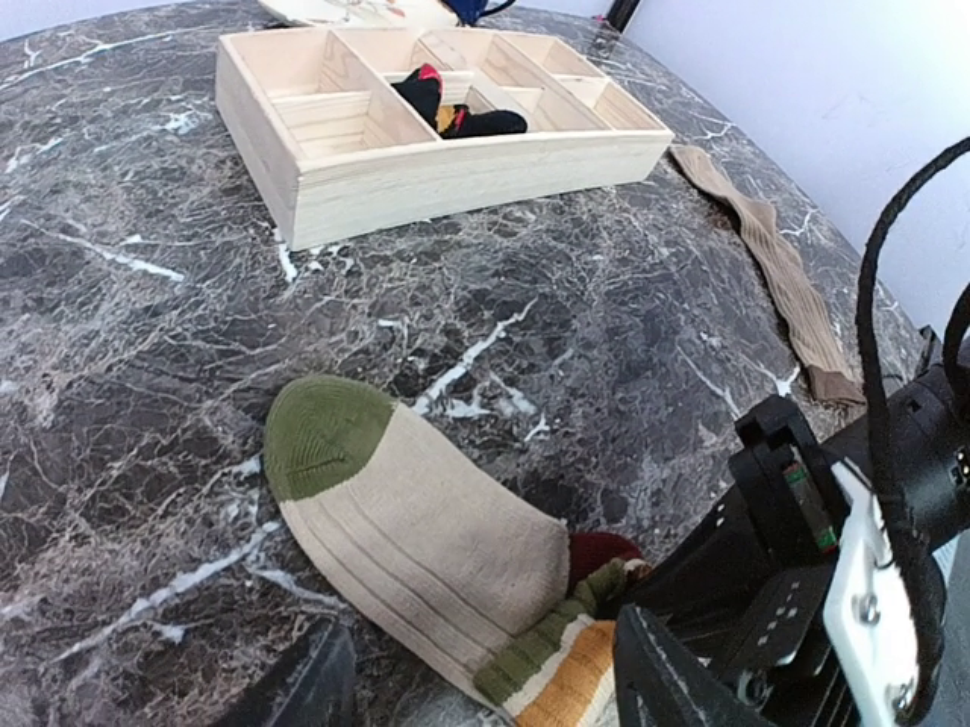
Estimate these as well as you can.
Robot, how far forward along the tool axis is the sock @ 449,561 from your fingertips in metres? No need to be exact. ~0.08 m.
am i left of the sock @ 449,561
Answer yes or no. No.
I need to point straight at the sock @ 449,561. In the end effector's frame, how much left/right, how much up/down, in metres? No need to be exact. 0.01 m left, 0.06 m down.
